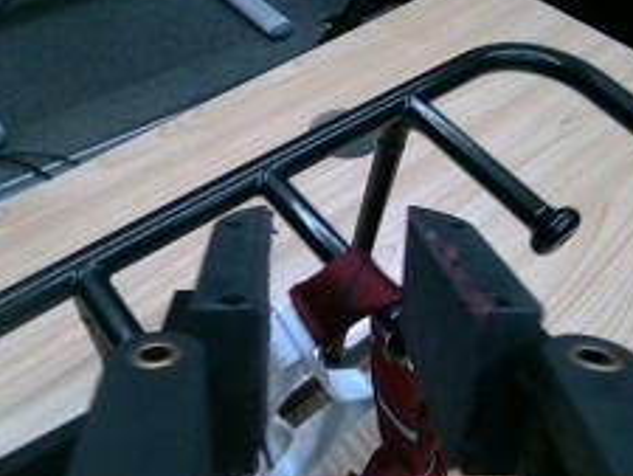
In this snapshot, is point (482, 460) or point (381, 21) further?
point (381, 21)

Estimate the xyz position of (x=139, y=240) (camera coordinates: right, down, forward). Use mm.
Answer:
(-36, 1, 122)

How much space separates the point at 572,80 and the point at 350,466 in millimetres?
190

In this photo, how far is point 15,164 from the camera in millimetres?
1225

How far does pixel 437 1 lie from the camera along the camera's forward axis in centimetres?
53.0

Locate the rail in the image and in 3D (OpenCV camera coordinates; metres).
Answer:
[468, 69], at (0.040, -0.045, 0.165)

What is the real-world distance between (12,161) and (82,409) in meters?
1.102

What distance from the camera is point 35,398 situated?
0.961ft

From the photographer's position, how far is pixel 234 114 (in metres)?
0.427

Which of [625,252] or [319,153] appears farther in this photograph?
[625,252]

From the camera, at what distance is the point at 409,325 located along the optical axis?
9.7cm

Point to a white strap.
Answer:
[293, 353]

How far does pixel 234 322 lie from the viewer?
0.075 metres

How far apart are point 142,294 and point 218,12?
4.684 feet

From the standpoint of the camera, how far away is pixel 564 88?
468 mm

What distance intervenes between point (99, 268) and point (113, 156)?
298 mm

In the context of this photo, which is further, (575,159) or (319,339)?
(575,159)

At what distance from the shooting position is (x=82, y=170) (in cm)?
38.5

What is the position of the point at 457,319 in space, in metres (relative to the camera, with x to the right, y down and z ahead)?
(0.018, 0.010, 0.080)
